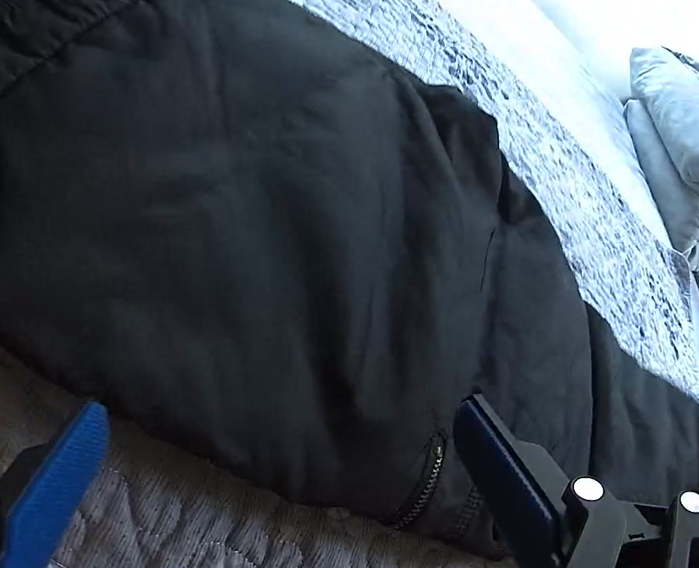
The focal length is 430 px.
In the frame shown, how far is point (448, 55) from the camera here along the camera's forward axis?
470mm

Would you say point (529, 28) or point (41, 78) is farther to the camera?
point (529, 28)

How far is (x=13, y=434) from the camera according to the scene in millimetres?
114

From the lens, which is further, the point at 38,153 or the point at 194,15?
the point at 194,15

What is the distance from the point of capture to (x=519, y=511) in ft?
0.258

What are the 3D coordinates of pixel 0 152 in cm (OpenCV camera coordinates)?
(-11.2, -4.4, 10.1)

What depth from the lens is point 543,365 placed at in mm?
226

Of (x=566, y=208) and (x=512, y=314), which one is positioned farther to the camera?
(x=566, y=208)

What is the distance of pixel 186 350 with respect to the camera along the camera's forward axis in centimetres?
12.7

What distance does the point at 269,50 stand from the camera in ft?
0.557

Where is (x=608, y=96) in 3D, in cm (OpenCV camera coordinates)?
(98.9, -67.0, 127.9)

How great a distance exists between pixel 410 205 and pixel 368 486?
0.124 metres

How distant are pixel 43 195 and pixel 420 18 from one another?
1.693 ft

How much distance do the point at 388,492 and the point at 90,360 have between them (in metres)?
0.122

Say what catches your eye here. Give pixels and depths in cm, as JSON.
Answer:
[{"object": "black pants", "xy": [177, 219], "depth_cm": 13.1}]

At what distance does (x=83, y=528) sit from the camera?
0.119 metres

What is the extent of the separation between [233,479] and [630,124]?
159.8cm

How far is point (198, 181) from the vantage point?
0.139 metres
